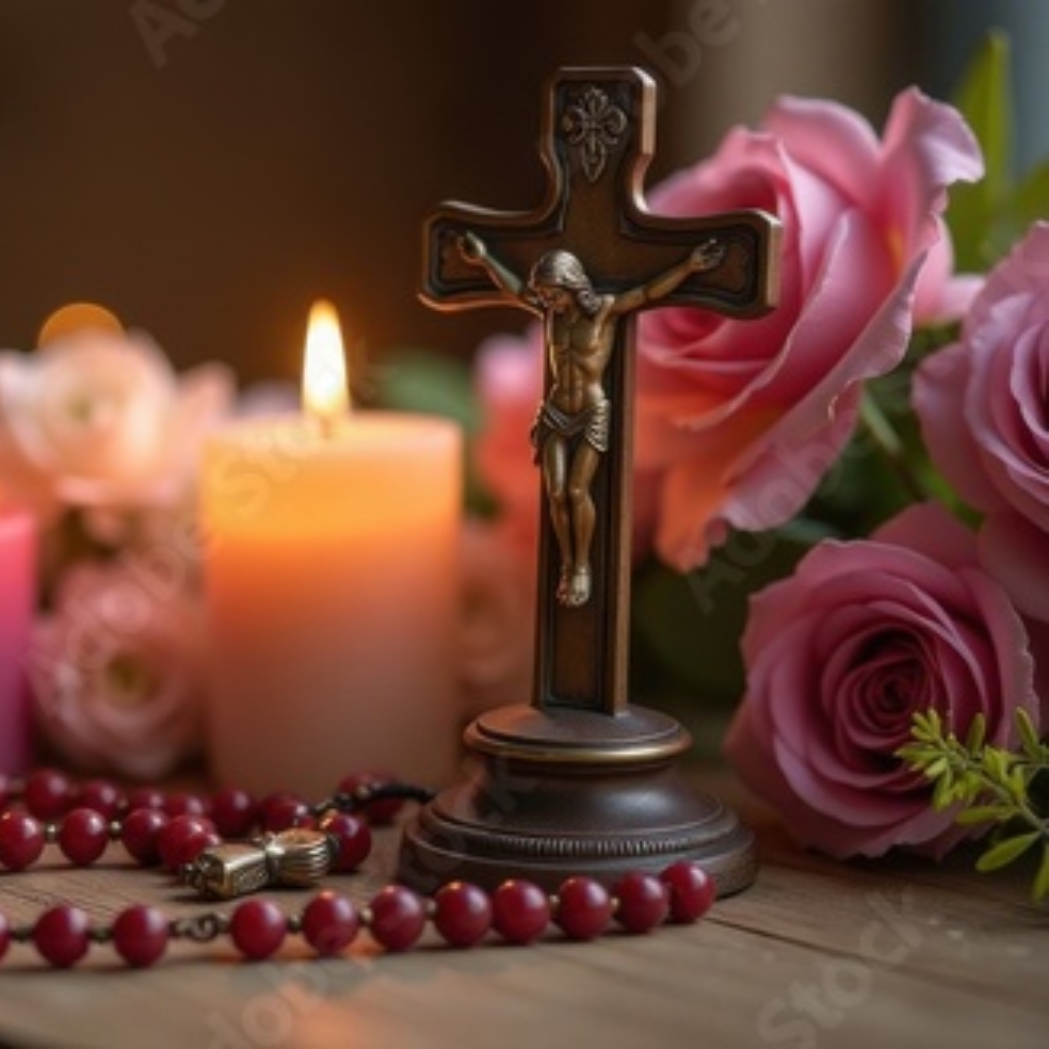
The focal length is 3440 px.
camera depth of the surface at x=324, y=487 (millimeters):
697
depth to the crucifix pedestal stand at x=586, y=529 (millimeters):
626
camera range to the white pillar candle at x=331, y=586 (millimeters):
700
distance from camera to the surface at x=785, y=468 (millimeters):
649
